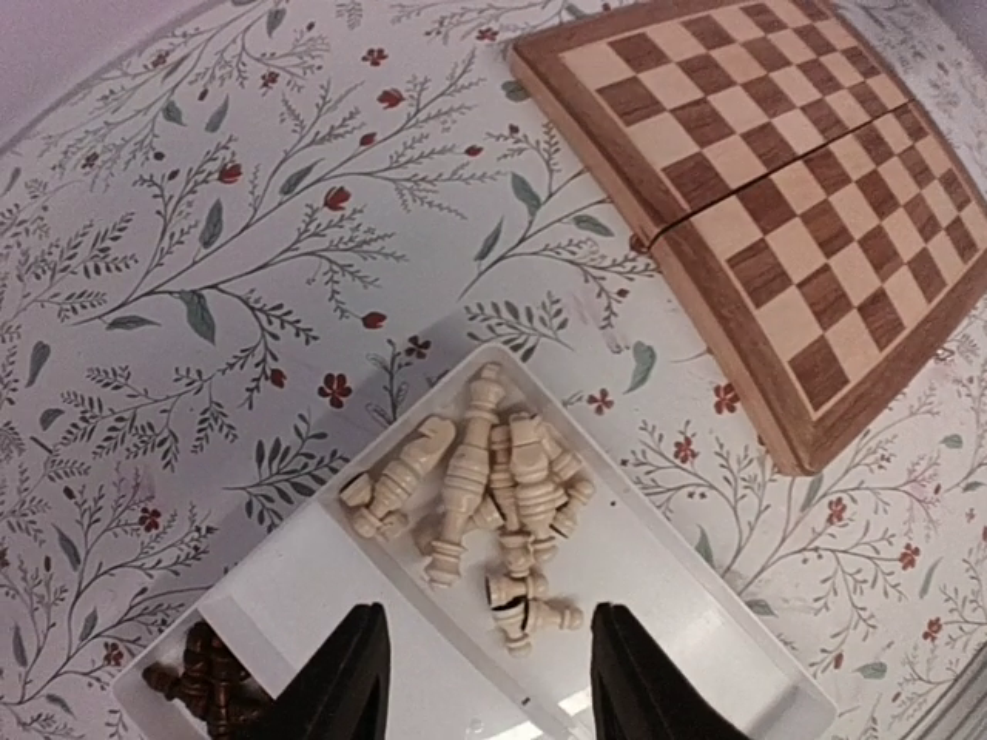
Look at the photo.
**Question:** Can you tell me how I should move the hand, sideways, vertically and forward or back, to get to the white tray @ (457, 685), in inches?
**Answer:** 0.6 inches left, 5.7 inches down, 2.7 inches forward.

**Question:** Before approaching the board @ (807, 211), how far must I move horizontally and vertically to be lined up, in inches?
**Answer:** 7.0 inches right, 2.2 inches up.

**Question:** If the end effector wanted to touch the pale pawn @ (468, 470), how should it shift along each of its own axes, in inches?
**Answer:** 0.4 inches left, 2.0 inches down, 4.7 inches forward.

